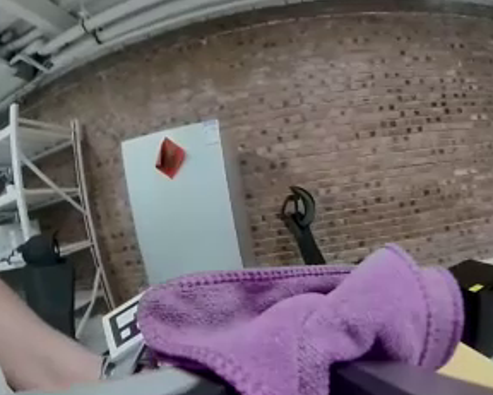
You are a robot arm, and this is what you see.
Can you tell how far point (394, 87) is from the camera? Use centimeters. roughly 156.6 centimeters
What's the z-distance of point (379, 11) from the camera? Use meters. roughly 1.558 meters
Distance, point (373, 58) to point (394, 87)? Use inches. roughly 10.0 inches
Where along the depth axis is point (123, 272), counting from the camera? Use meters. roughly 1.958 meters
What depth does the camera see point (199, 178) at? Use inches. roughly 47.8 inches
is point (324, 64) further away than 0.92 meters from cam yes
